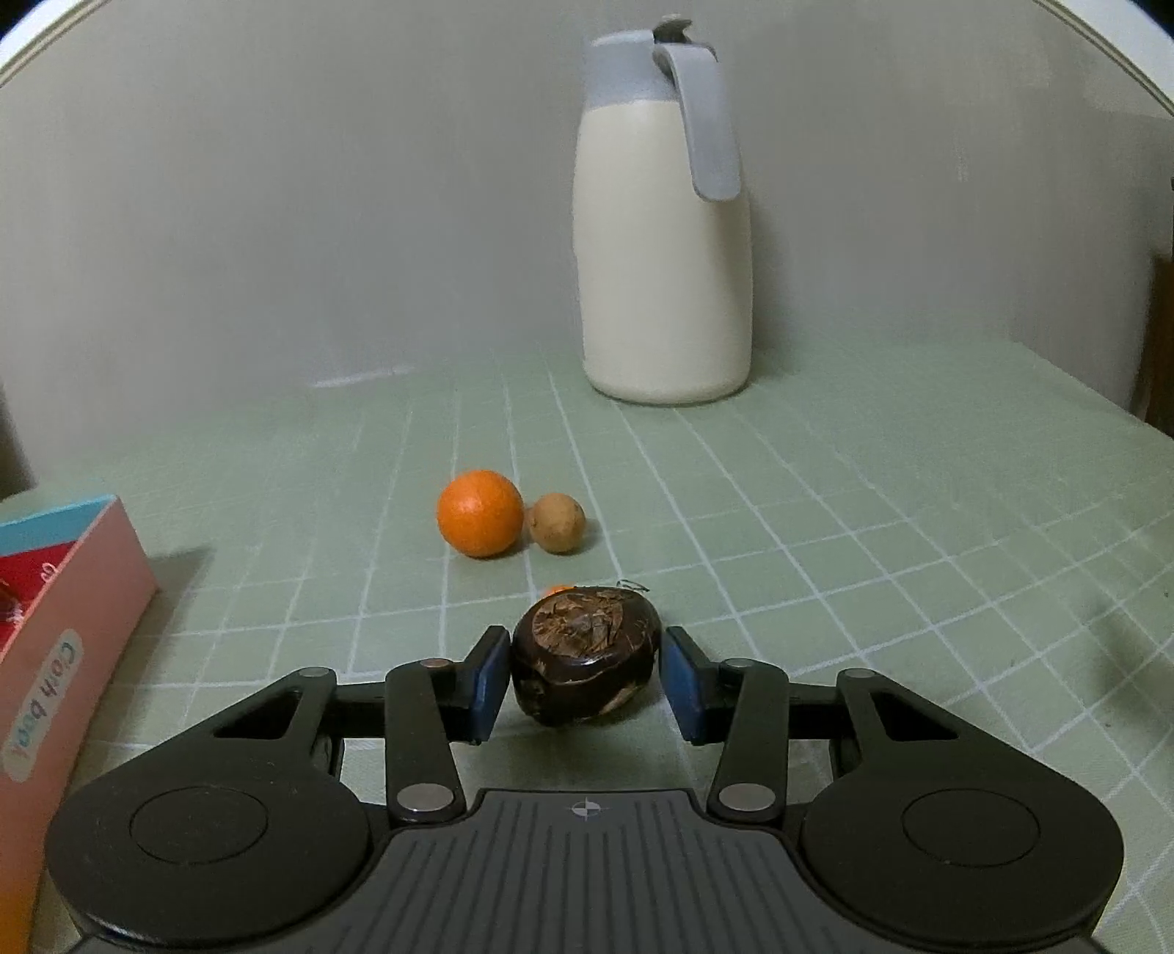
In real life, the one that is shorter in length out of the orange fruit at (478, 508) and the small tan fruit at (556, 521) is the small tan fruit.
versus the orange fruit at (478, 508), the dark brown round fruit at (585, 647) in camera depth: closer
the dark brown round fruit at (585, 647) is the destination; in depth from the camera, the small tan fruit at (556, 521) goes closer
